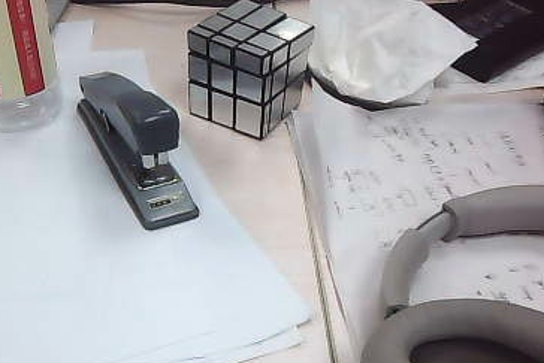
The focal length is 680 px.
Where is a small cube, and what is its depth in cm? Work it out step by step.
Location: (250, 47)
Edges: (225, 124), (264, 6)
Span in the image = √((264 - 225)² + (124 - 6)²) = 124 px
Physical span ≈ 7.9 cm
Depth = focal length · physical span / span in the image = 680 · 7.9 / 124 = 43.3 cm
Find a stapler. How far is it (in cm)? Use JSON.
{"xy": [133, 127], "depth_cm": 35.8}
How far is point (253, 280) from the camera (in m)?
0.352
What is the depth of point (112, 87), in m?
0.404
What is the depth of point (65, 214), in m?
0.384
